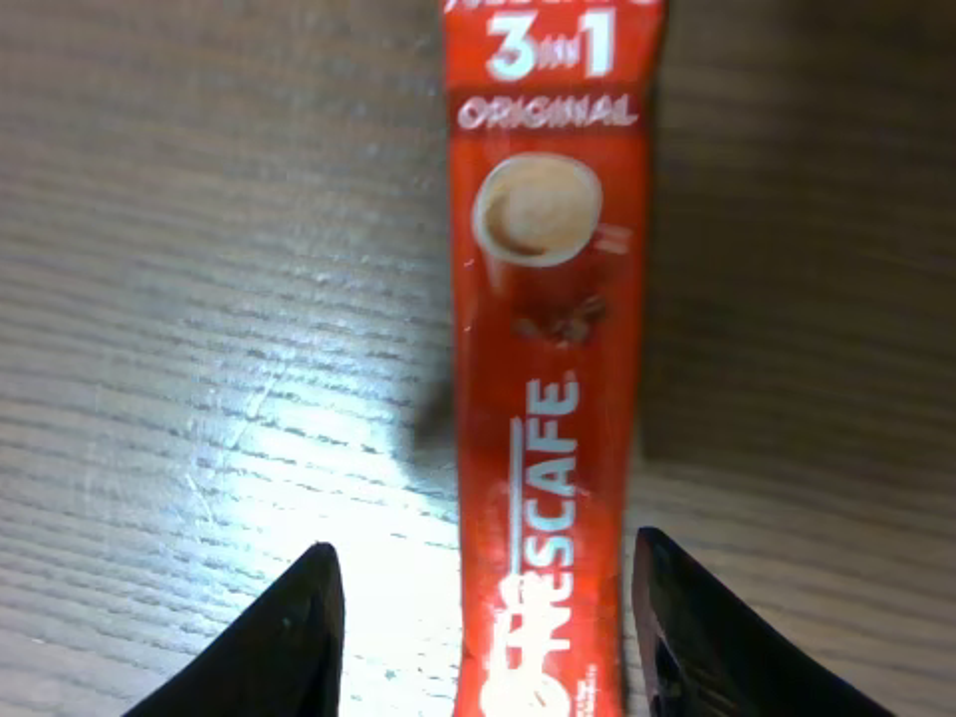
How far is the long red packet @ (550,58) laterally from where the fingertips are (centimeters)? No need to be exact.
1 cm right
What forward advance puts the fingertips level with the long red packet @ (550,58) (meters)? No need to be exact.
about 0.03 m
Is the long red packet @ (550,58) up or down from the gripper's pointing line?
up
